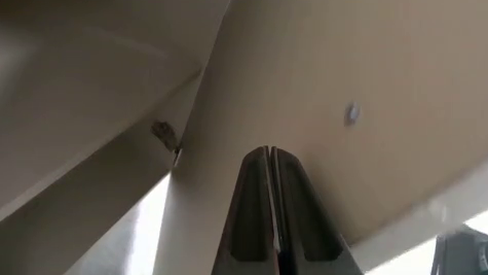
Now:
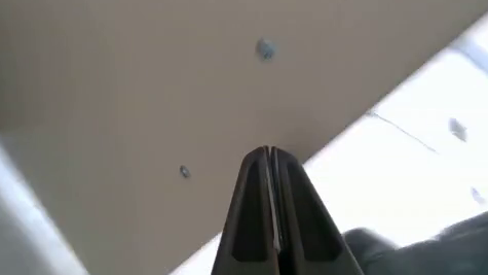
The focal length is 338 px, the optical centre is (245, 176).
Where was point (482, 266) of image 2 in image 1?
out of view
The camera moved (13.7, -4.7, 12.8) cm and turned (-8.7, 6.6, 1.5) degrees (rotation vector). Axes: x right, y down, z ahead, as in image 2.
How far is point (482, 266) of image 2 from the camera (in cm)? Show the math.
Same point in image 1: out of view, so can't triangulate
Depth by eye ≈ 25.8 cm
